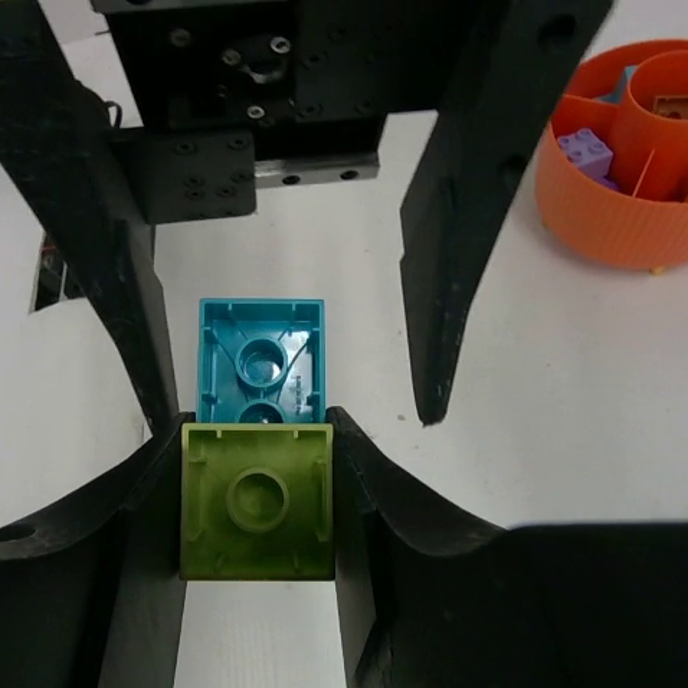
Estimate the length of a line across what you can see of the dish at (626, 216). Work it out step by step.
Real size ≈ 16.0 cm
Edge pixels: (638, 46), (638, 269)
Apparent size = 269 − 46 = 223 px
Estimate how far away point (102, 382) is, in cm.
49.5
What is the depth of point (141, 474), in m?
0.10
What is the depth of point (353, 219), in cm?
50.7
